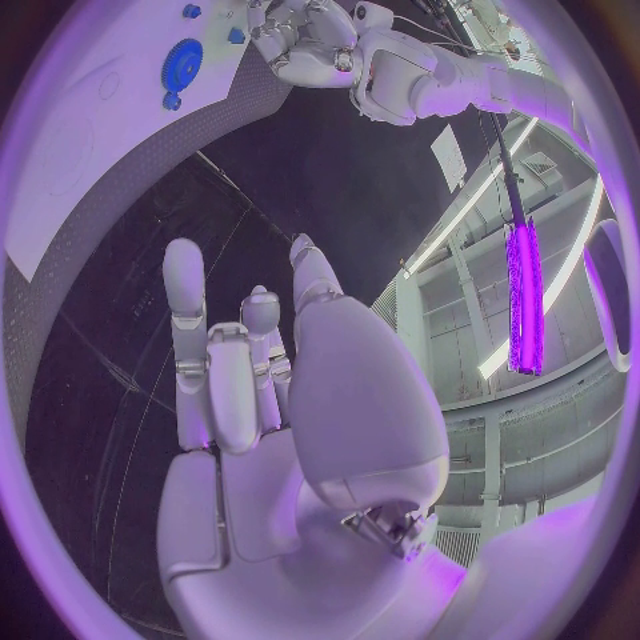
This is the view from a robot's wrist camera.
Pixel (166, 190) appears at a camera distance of 0.572 meters.
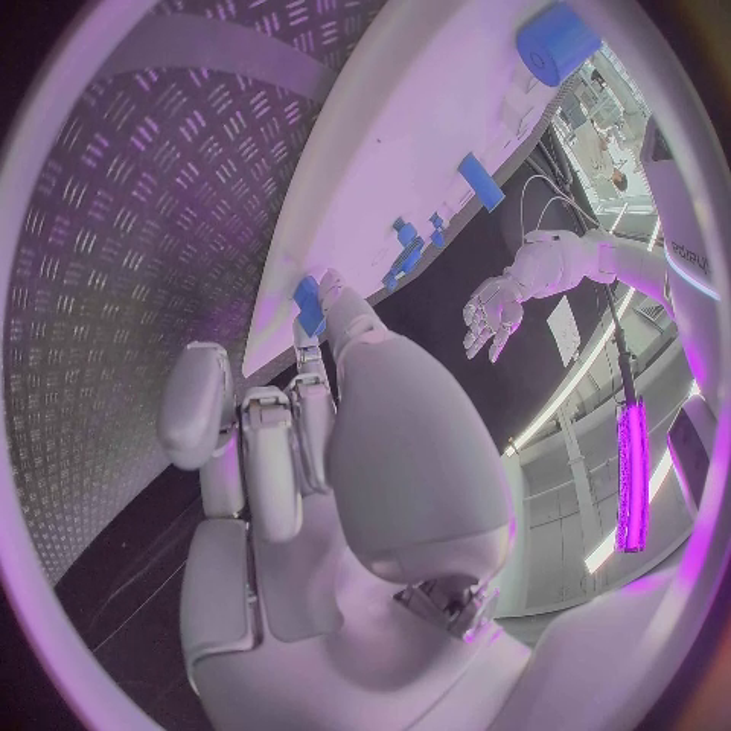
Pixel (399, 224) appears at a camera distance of 0.119 meters.
